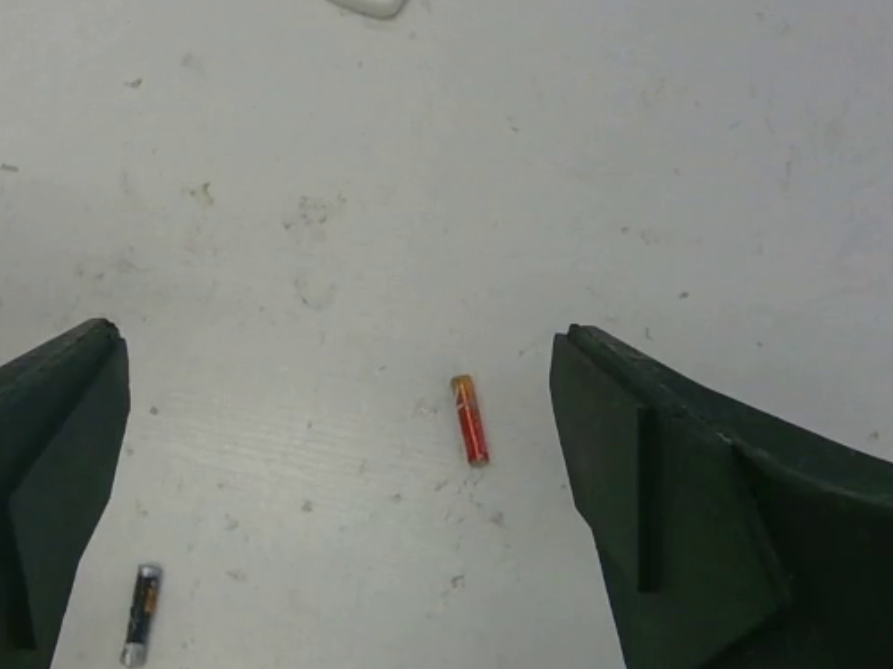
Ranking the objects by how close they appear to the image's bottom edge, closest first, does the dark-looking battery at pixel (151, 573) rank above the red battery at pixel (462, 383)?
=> yes
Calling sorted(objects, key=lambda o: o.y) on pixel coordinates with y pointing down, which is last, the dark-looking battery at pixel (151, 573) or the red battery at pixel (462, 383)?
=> the dark-looking battery
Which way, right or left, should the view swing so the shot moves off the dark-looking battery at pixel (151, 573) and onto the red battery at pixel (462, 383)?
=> right
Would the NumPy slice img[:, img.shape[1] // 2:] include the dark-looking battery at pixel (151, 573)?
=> no
